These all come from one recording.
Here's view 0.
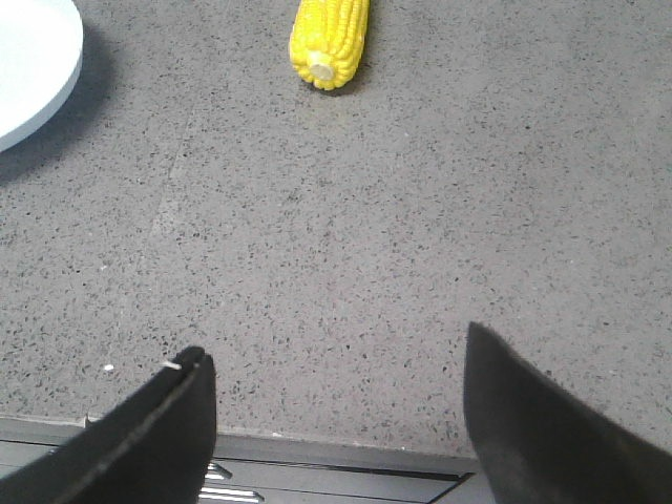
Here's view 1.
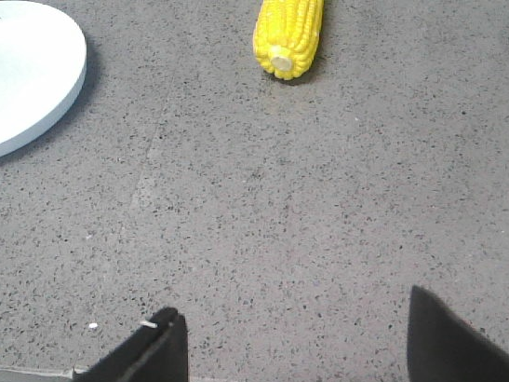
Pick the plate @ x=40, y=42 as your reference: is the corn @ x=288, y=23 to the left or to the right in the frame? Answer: right
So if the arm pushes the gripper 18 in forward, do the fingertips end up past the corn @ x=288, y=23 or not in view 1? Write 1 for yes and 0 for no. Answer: 1
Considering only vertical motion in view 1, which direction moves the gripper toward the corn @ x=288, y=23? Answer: up
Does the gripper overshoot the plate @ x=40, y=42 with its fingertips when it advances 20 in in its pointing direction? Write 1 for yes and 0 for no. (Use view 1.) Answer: 1
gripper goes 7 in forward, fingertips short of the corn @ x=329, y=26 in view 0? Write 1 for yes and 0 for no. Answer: 1
